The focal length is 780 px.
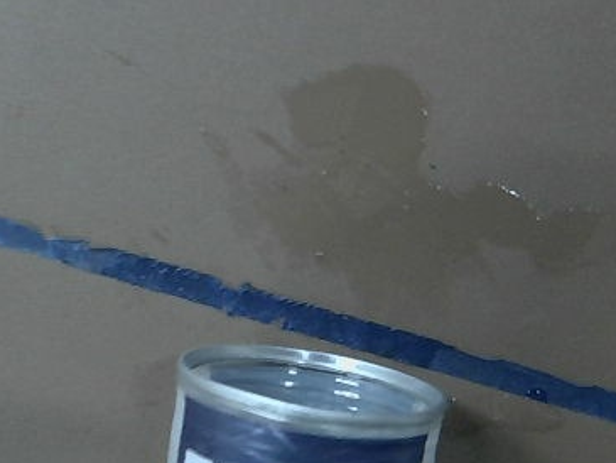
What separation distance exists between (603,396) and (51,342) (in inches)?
7.16

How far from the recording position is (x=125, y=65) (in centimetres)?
25.9

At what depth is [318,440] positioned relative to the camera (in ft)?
0.607

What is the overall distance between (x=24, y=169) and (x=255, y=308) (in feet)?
0.299

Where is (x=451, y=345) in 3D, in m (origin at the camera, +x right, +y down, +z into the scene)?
(0.046, 0.037, 0.258)

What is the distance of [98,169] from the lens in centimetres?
25.9

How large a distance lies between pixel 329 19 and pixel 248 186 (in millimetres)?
58

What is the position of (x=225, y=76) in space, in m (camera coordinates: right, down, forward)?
(-0.027, -0.050, 0.259)

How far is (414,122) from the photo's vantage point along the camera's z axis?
25.8cm

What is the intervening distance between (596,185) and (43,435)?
0.654ft

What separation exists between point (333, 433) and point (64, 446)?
0.393 feet

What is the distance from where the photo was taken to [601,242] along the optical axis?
257 millimetres

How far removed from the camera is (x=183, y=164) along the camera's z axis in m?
0.259

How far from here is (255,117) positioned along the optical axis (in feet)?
0.849

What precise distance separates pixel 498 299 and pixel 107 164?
13.5 cm

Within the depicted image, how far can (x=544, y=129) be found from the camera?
25.7 cm

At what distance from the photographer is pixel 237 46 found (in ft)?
0.849

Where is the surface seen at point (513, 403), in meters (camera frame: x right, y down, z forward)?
(0.066, 0.055, 0.257)
